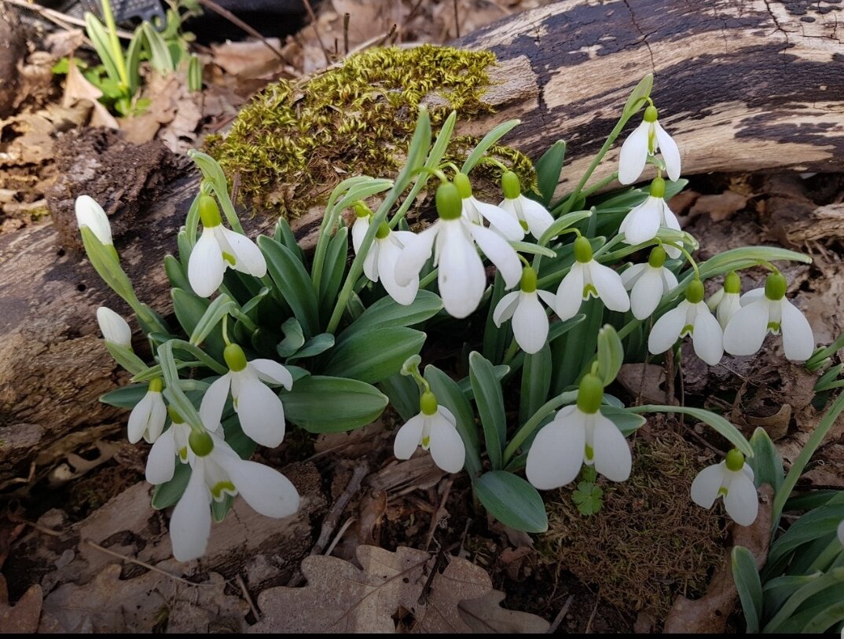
the narrow green leaf near (x=511, y=501) how wide
1.5 cm
Do you think the narrow green leaf near (x=511, y=501) or the white snowdrop petal near (x=192, y=518) is closer to the camera?
(a) the narrow green leaf
(b) the white snowdrop petal
(b) the white snowdrop petal
Measure longest side of the white snowdrop petal near (x=192, y=518).
(a) 2.5 cm
(b) 4.8 cm
(a) 2.5 cm
depth from camera for the dry fallen leaf near (x=389, y=596)
(a) 25.3 cm
(b) 36.2 cm
(c) 17.7 cm
(d) 12.4 cm
(a) 25.3 cm
